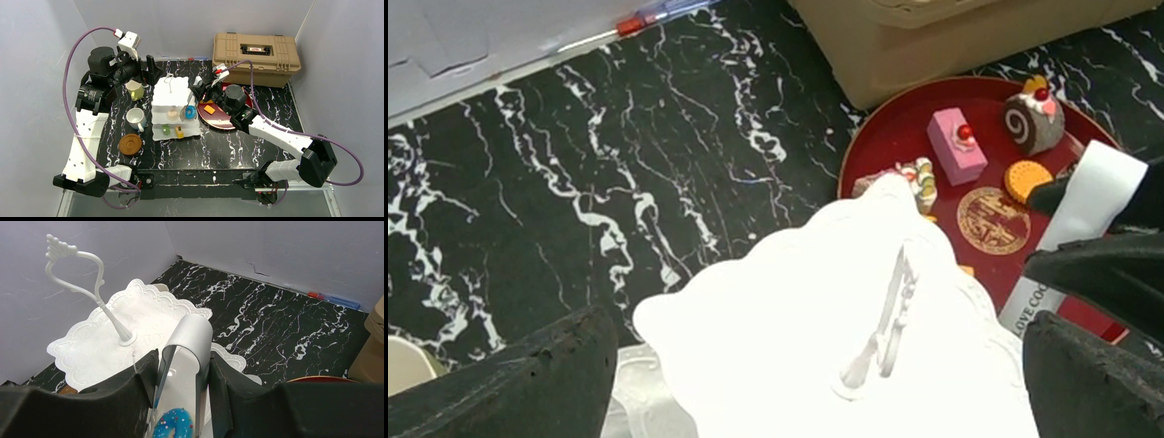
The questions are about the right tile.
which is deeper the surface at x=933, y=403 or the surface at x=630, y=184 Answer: surface at x=630, y=184
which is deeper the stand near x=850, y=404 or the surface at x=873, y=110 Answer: surface at x=873, y=110
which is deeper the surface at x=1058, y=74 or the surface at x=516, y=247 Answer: surface at x=1058, y=74
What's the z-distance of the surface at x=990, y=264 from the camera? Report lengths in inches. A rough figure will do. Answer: 24
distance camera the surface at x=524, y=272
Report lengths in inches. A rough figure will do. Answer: 23
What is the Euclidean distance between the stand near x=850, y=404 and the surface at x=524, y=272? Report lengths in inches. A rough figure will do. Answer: 15
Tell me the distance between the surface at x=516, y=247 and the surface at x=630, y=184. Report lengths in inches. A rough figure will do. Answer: 4
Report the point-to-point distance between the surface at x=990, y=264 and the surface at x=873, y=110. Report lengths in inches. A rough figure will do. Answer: 8
